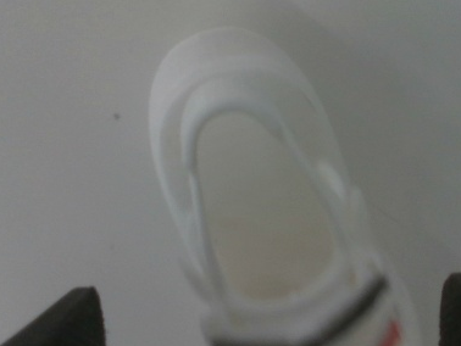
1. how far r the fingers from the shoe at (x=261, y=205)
4.9 centimeters.
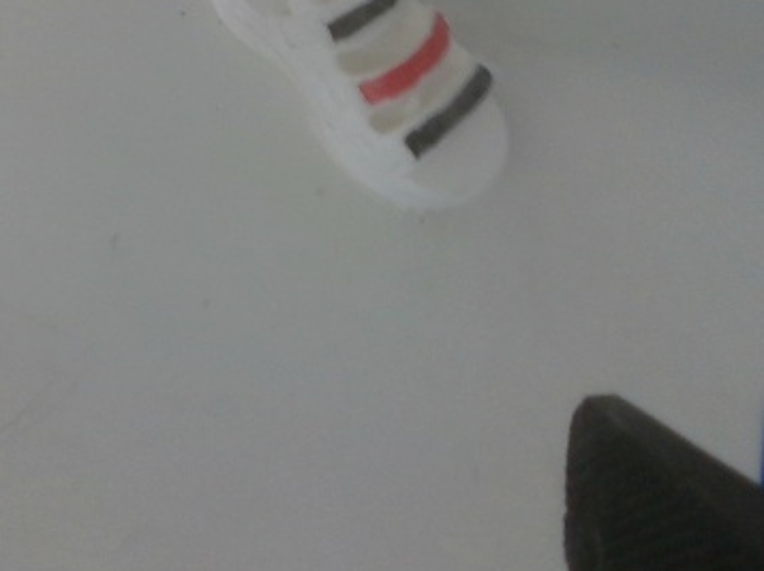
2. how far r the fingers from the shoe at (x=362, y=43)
21.4 centimeters.
